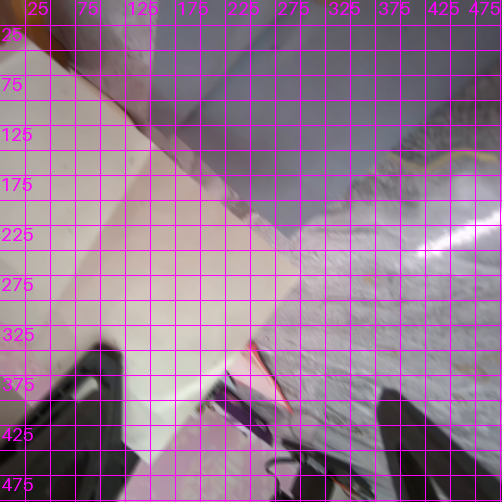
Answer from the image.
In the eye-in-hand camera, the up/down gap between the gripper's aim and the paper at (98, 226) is 3.1cm up.
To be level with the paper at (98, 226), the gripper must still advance 7.3cm.
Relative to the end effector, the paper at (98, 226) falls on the left.
